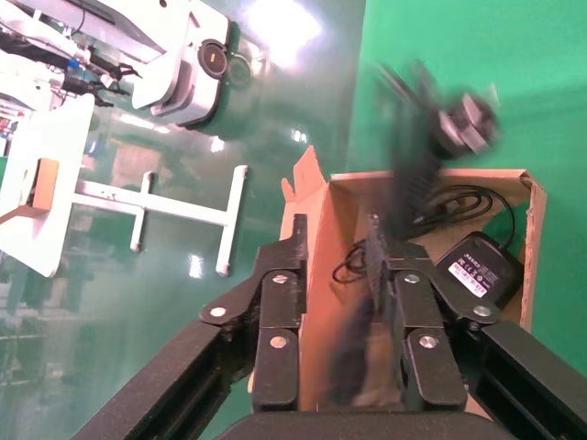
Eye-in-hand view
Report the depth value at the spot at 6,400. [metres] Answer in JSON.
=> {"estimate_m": 3.41}
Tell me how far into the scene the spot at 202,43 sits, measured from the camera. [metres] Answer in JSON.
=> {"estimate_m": 2.07}
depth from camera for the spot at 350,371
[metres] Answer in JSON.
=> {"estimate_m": 0.38}
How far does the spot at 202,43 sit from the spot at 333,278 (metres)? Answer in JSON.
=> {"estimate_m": 2.00}
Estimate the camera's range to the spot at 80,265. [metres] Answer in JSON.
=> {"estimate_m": 2.95}
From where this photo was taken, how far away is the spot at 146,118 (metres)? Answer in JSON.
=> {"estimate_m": 2.75}
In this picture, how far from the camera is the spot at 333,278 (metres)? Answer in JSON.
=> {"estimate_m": 0.40}
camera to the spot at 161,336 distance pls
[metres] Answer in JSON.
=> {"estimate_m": 2.04}
